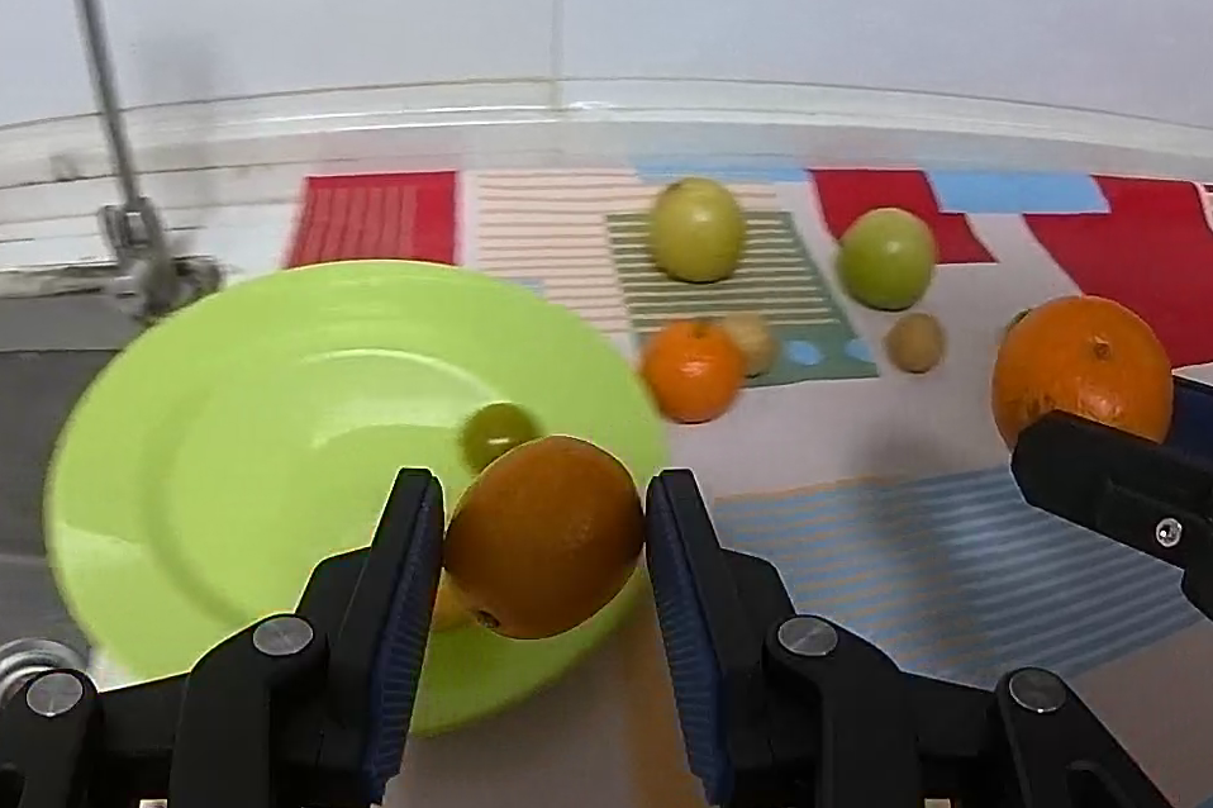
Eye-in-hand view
Grasp planning: width of the small orange fruit located at (695, 367)?

around 1.5 inches

Determine the distance from the tan round fruit located at (914, 343) to the green lime-like fruit located at (885, 264).

around 1.8 inches

What distance is there between the green plate located at (246, 441) and the small orange fruit located at (695, 367)?

around 6.7 inches

